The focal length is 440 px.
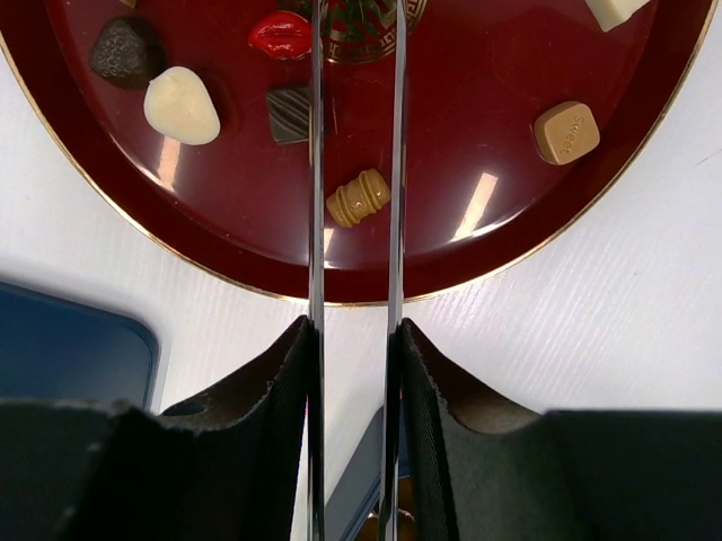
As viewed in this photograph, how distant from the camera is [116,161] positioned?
8.56 inches

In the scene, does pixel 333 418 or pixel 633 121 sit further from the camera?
pixel 333 418

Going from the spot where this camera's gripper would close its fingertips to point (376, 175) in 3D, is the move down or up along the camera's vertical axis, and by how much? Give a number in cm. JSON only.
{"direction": "up", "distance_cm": 6.4}

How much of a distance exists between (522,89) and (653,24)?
0.06m

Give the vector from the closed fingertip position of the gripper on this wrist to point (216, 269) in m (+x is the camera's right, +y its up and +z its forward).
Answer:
(-0.071, 0.018, 0.073)

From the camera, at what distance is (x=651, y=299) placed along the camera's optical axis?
0.26m

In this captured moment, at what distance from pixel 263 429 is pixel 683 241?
0.866 feet

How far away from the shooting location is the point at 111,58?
0.632 ft

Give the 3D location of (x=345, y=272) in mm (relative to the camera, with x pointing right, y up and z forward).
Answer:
(-9, -1, 242)

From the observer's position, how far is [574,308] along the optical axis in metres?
0.26

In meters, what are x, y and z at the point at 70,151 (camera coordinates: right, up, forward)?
(-0.134, 0.054, 0.200)

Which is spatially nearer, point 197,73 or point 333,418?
point 197,73

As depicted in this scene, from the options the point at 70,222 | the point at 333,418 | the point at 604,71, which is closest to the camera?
the point at 604,71

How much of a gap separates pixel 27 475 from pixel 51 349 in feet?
0.94

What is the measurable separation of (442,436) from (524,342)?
0.22m

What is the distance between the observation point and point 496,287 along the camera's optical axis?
0.828ft

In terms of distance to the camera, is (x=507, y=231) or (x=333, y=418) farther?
(x=333, y=418)

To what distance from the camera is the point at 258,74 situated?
0.686ft

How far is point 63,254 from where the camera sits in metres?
0.24

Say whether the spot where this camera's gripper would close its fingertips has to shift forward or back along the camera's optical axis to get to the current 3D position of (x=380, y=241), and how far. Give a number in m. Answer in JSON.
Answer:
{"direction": "forward", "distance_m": 0.088}

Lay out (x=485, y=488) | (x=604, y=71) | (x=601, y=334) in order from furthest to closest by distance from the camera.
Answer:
(x=601, y=334) → (x=604, y=71) → (x=485, y=488)

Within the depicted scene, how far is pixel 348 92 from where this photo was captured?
21.3 cm

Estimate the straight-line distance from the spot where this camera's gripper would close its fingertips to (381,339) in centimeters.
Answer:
11.9

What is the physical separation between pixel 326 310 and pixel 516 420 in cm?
19.6

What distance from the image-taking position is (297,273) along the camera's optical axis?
238 mm

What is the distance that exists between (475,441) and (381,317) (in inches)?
8.50

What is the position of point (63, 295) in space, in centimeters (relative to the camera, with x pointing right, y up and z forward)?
(-17.4, -1.5, 25.4)
